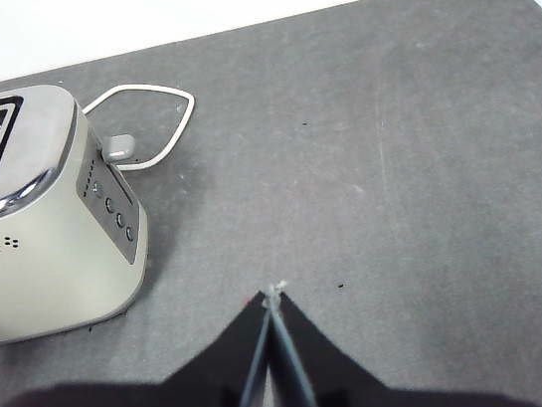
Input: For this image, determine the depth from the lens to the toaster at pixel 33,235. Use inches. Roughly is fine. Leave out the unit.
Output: 13
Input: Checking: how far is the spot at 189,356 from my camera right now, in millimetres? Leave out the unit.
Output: 403
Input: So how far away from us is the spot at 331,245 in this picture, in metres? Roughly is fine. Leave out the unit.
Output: 0.45
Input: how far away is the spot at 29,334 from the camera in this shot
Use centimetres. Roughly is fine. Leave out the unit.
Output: 42
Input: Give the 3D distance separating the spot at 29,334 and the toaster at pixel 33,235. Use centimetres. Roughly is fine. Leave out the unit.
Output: 14
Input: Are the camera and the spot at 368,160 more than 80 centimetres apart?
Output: No.
